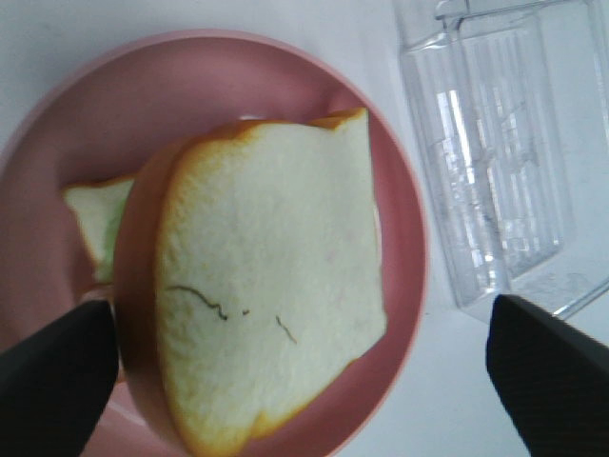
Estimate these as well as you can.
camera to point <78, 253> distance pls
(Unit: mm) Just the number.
197
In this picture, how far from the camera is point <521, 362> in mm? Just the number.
106
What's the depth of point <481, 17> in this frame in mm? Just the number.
313
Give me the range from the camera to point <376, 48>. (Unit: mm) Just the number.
275
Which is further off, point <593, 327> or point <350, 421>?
point <593, 327>
